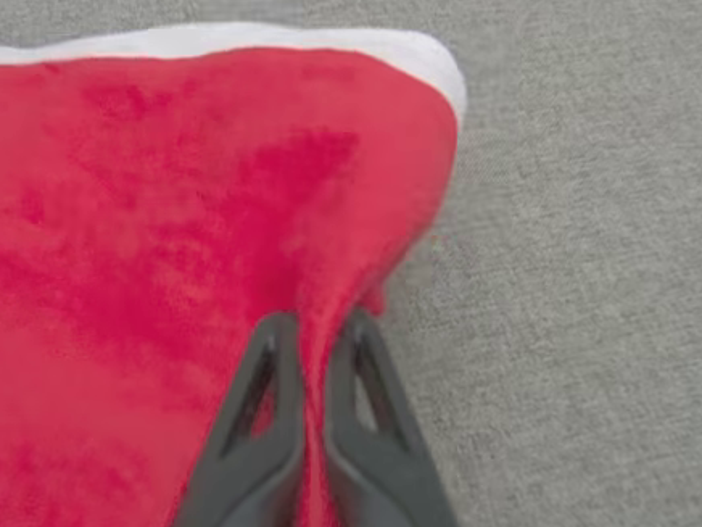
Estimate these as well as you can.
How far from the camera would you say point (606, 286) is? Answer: The range from the camera to point (606, 286) is 16.6 cm.
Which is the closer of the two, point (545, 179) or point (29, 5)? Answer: In the comparison between point (545, 179) and point (29, 5), the closer to the camera is point (545, 179).
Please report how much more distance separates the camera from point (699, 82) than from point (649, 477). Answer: The distance from the camera to point (699, 82) exceeds that to point (649, 477) by 6.4 cm.
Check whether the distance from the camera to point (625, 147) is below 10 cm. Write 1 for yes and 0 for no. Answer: 0
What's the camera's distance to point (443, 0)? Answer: Measured from the camera, point (443, 0) is 22.5 cm away.
